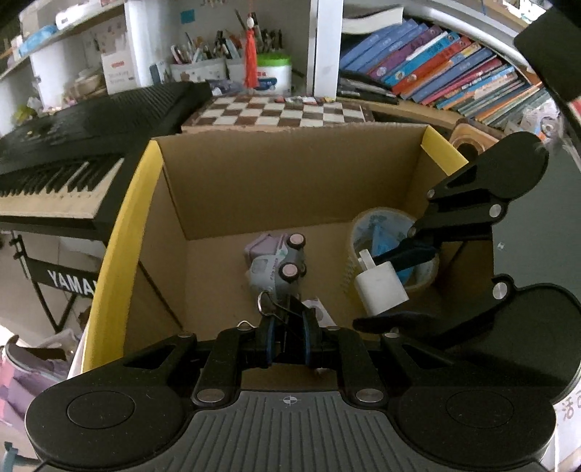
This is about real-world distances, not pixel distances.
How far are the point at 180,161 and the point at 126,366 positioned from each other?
0.166m

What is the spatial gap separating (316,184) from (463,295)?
15.6 centimetres

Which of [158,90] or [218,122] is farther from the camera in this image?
[158,90]

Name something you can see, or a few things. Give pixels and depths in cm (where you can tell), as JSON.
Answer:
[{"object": "tape roll", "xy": [391, 247]}, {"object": "black binder clip", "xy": [290, 315], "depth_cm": 12.6}, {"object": "cardboard box", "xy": [290, 188], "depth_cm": 23.1}]

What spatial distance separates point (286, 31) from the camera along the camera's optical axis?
50.8cm

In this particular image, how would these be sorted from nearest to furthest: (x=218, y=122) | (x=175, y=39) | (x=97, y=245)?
(x=218, y=122) < (x=175, y=39) < (x=97, y=245)

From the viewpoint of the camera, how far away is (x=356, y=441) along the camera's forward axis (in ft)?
0.146

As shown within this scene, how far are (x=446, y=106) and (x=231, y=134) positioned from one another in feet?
1.741

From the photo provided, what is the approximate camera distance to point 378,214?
9.18 inches

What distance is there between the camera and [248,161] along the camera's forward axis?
0.664 ft

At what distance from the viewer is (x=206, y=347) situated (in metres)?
0.090

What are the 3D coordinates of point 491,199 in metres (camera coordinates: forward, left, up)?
(0.103, -0.096, 0.025)

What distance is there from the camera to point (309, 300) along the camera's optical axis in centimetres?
20.4

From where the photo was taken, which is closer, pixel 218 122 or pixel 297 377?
pixel 297 377

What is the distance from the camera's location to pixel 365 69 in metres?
0.438

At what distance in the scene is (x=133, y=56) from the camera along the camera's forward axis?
404 mm

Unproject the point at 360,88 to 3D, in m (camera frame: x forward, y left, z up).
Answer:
(0.438, -0.131, 0.308)

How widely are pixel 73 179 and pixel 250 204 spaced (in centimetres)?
32.9
